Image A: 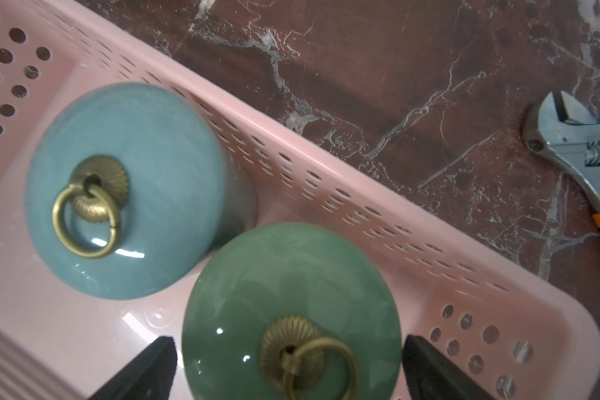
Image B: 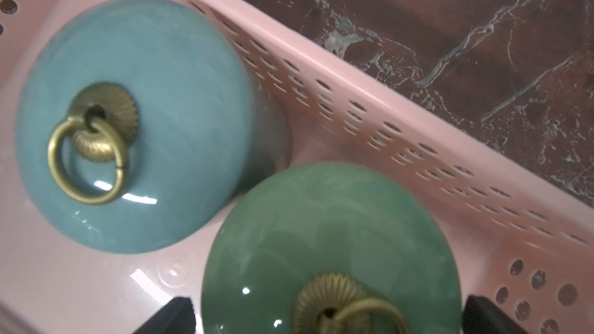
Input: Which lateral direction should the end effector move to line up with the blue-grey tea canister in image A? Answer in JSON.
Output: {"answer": "left"}
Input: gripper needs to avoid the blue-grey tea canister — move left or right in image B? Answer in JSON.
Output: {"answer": "right"}
